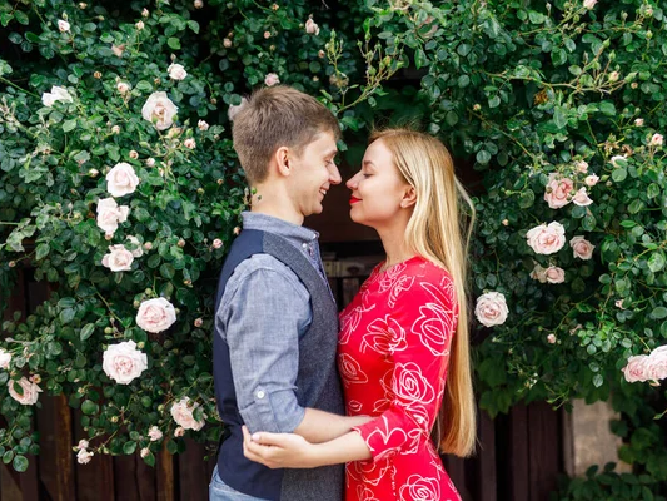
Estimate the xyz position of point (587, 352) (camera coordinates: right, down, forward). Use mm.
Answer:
(798, 321, 2255)

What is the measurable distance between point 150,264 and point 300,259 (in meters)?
0.45

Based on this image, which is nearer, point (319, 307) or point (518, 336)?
point (319, 307)

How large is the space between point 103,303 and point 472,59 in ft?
4.40

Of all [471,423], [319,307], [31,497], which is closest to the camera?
[319,307]

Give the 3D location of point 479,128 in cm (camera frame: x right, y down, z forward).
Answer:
(49, -40, 238)

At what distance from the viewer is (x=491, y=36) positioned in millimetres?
2156

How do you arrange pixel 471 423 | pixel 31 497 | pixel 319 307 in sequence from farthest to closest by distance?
1. pixel 31 497
2. pixel 471 423
3. pixel 319 307

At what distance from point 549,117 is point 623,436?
194 cm

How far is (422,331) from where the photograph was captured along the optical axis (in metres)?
1.85

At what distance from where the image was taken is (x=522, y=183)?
225 cm

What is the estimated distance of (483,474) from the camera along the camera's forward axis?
3.32m

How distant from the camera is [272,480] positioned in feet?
6.27

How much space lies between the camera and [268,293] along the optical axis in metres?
1.75

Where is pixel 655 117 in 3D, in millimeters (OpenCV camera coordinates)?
(1042, -432, 2320)

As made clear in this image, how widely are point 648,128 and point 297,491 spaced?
5.04ft

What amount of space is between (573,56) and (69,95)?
1.53 metres

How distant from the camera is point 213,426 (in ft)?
7.78

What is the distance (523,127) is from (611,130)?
296 mm

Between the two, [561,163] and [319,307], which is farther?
[561,163]

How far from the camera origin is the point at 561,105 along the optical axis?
7.03 feet

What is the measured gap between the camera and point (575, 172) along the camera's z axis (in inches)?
83.8
